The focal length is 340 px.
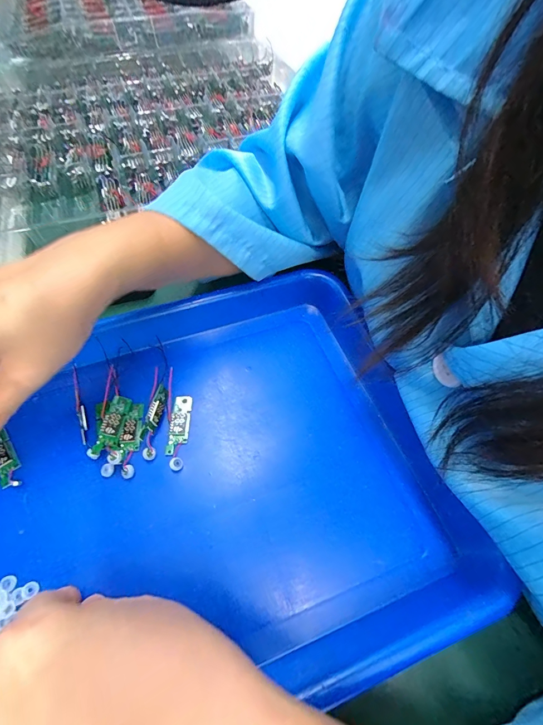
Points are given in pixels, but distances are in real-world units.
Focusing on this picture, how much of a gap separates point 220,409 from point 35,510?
0.126 m

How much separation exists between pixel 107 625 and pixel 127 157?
0.419 meters

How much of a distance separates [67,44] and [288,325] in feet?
1.893

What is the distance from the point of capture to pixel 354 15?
0.199 m

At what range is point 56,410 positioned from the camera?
229mm

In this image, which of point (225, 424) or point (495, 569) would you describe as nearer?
point (495, 569)

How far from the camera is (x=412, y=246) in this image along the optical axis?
0.182m

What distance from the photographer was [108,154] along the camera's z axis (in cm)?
40.0

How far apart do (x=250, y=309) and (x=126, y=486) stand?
0.523ft

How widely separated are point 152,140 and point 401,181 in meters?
0.369

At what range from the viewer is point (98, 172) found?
0.365 m

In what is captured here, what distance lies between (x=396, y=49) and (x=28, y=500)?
1.018ft

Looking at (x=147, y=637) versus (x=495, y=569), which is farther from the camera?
(x=495, y=569)

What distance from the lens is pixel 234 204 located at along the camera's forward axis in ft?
0.802

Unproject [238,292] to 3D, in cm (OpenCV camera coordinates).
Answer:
(-2.7, -5.7, 27.5)

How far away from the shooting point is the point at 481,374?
14.7cm

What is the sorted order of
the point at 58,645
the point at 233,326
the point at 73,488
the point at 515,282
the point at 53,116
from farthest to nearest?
the point at 53,116
the point at 233,326
the point at 73,488
the point at 515,282
the point at 58,645

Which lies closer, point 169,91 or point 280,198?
point 280,198

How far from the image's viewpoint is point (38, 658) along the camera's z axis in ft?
0.347

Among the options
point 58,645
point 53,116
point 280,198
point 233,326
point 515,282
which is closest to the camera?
point 58,645

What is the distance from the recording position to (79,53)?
49.4 cm

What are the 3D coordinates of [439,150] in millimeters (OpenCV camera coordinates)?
(81, -102, 162)

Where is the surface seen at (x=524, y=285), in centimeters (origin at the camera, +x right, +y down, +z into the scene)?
(11.5, -3.5, 15.6)
